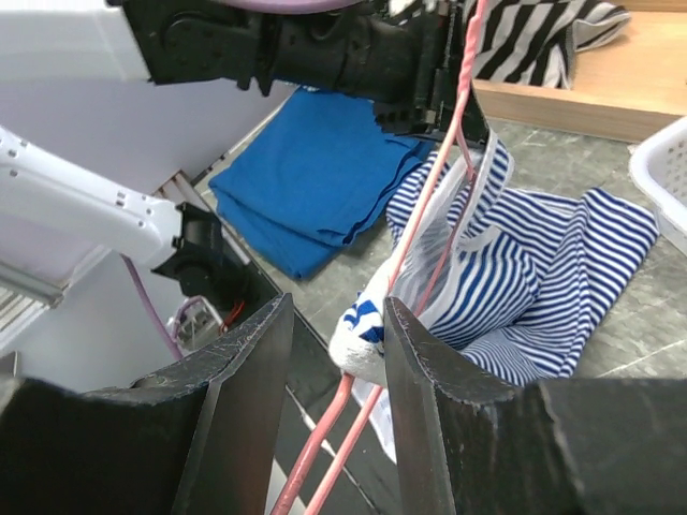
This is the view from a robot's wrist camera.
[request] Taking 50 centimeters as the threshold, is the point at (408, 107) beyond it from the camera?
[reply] Nope.
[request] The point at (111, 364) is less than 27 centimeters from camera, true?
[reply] Nope.
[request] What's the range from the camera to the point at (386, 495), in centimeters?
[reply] That's 40.6 centimeters.
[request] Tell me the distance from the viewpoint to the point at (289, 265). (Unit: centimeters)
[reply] I'd say 55.6 centimeters.
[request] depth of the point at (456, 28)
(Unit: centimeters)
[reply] Somewhere near 31.2 centimeters.
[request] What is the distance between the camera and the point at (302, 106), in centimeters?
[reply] Roughly 67.3 centimeters.
